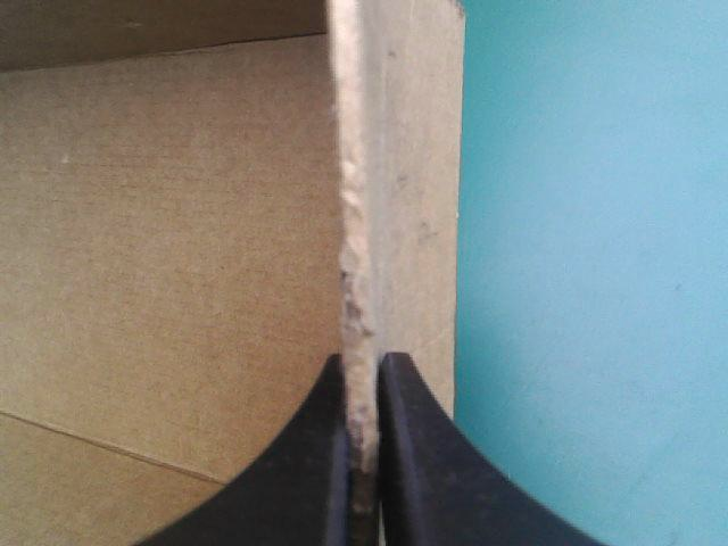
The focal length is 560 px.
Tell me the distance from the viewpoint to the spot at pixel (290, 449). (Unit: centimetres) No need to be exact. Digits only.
8
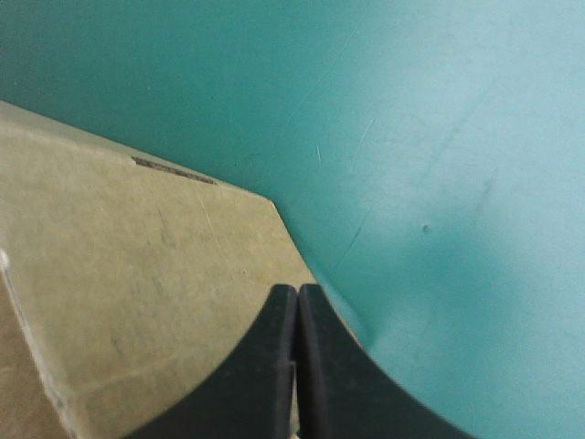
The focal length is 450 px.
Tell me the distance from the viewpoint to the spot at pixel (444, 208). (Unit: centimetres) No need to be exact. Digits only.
24
